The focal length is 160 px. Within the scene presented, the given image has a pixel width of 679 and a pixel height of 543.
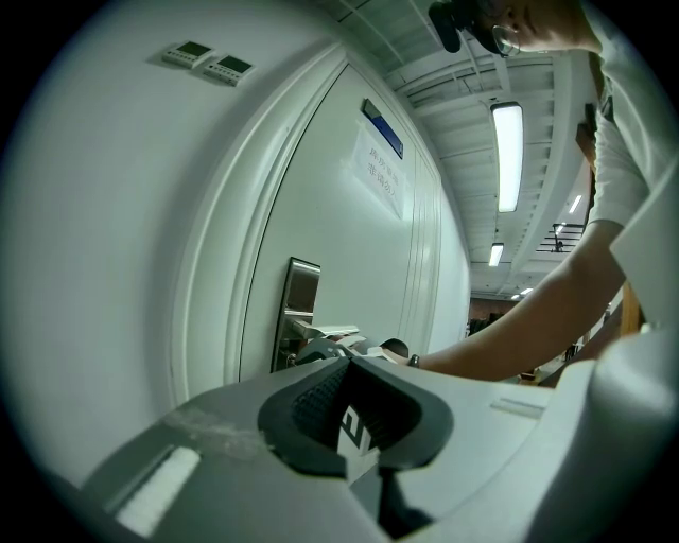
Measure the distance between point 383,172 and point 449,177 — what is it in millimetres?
1456

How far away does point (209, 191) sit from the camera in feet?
0.564

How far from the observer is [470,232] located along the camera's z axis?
211.9cm

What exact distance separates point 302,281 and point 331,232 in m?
0.134

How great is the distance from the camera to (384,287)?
52.6cm

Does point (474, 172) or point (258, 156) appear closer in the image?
point (258, 156)

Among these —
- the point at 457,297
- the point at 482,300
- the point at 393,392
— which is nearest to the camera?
the point at 393,392

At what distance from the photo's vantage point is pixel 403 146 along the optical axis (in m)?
0.636

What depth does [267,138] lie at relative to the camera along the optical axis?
0.225 metres

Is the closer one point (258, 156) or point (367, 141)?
point (258, 156)

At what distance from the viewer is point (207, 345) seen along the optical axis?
0.604 feet

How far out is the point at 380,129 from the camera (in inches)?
19.52

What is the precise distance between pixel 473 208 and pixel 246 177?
2403 mm

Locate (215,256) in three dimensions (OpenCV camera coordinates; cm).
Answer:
(-18.0, -2.5, 19.3)

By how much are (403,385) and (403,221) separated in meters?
0.648

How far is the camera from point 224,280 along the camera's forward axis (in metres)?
0.207

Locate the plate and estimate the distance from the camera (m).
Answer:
[299, 302], 0.300 m

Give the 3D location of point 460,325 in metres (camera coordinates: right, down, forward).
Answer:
(2.013, 0.880, 2.295)
